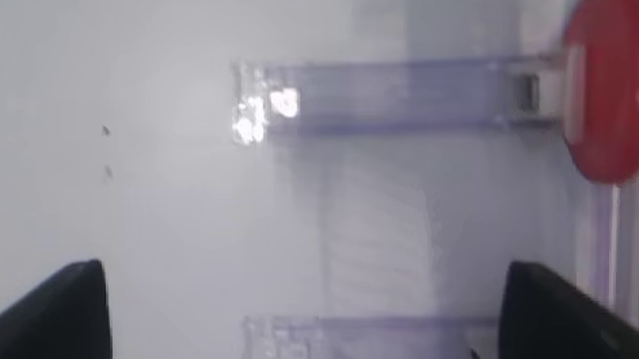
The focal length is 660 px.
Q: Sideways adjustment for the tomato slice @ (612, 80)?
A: 11.8 centimeters right
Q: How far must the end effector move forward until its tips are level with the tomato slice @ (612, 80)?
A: 13.8 centimeters
